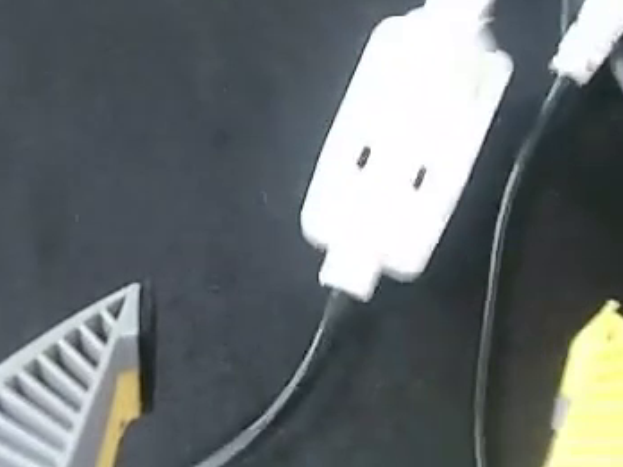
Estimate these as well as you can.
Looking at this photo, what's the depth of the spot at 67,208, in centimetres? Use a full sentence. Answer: The estimated depth of the spot at 67,208 from the camera is 19.1 centimetres.
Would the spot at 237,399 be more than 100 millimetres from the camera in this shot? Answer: Yes
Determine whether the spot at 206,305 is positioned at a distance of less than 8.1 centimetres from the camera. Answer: No
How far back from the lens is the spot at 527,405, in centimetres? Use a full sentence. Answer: The spot at 527,405 has a depth from the camera of 18.3 centimetres.
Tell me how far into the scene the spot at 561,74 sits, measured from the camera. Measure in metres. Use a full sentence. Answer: The camera sees the spot at 561,74 at a depth of 0.184 metres.
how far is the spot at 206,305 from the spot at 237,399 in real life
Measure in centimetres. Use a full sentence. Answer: The actual distance between the spot at 237,399 and the spot at 206,305 is close to 2.2 centimetres.
